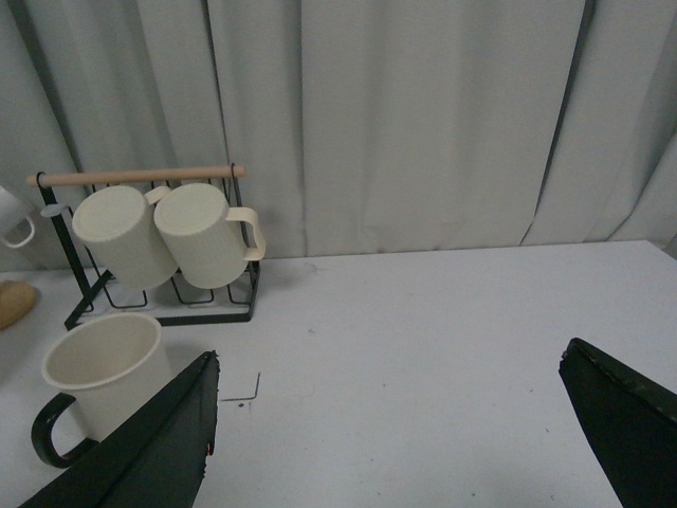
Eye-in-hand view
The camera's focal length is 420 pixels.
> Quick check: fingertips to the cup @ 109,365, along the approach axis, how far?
0.225 m
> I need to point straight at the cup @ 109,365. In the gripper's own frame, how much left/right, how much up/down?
left: 0.234 m; down: 0.225 m
